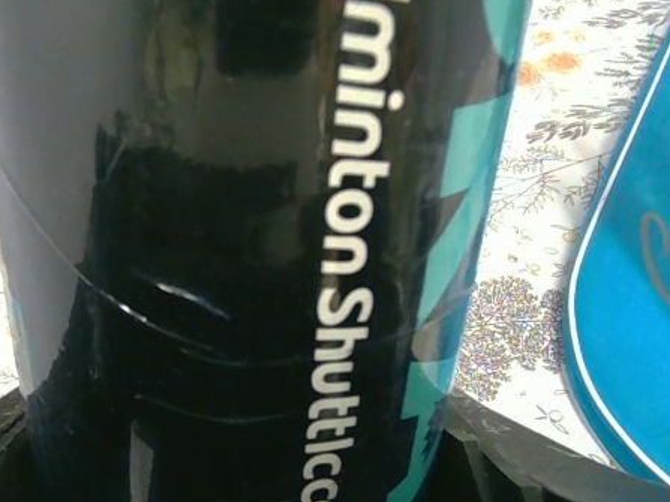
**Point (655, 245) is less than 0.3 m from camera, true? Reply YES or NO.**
NO.

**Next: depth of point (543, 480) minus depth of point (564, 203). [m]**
-0.367 m.

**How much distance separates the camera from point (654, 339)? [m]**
0.357 m.

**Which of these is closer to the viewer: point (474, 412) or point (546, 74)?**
Point (474, 412).

